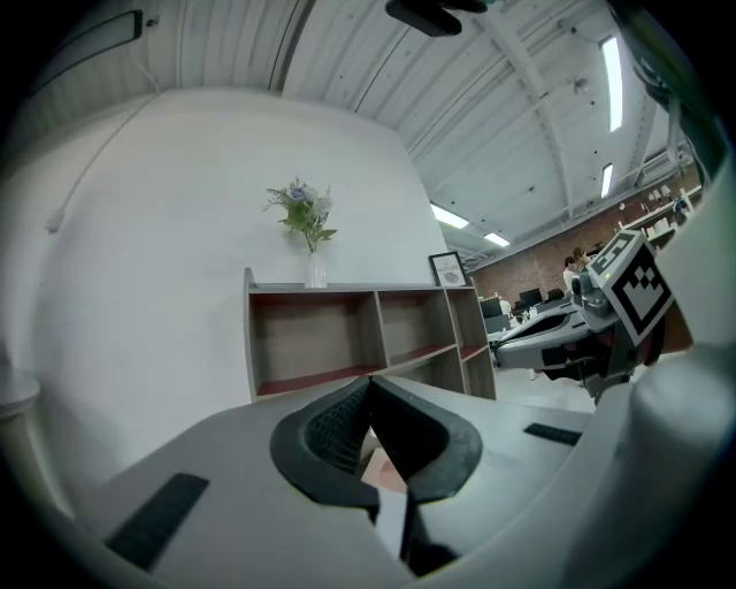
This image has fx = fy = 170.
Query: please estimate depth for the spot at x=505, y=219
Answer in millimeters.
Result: 3342 millimeters
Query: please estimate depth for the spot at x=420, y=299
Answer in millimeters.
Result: 754 millimeters
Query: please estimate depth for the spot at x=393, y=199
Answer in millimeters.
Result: 915 millimeters
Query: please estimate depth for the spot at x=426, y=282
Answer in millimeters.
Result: 827 millimeters
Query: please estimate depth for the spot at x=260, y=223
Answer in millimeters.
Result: 514 millimeters
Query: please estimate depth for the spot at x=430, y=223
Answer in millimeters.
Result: 1027 millimeters
